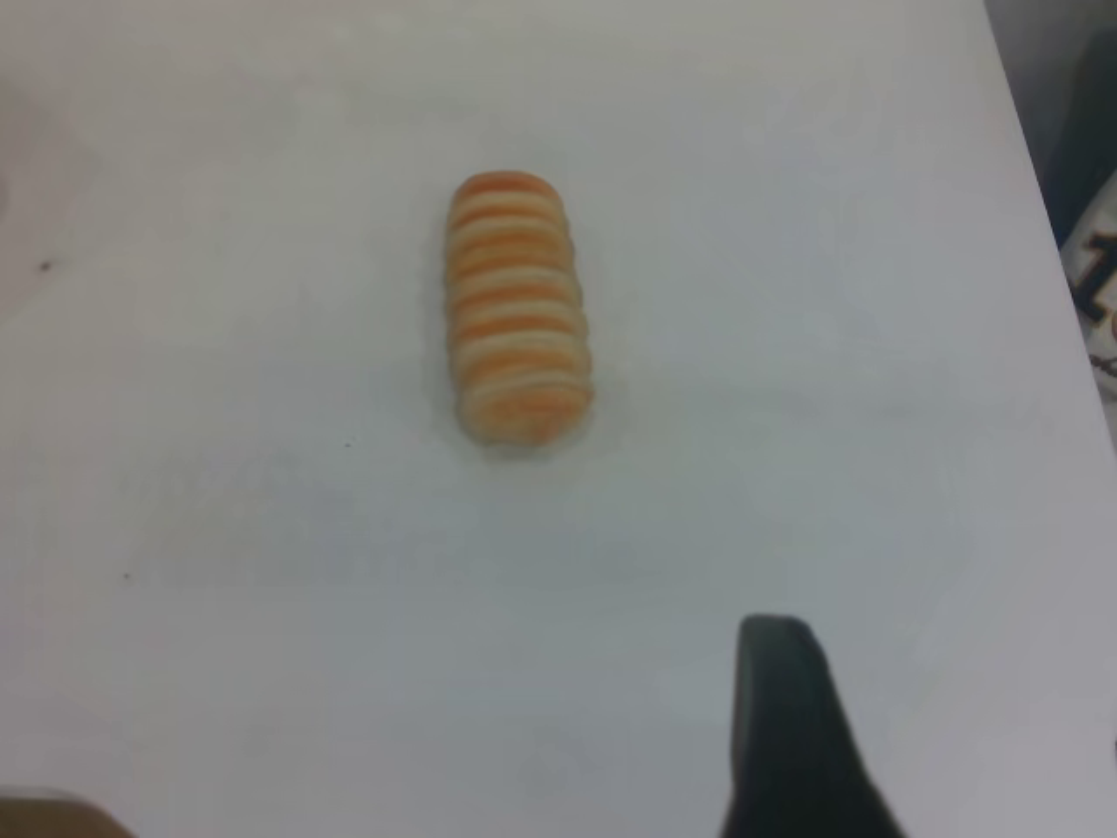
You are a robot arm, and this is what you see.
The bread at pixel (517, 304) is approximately 6cm in width.
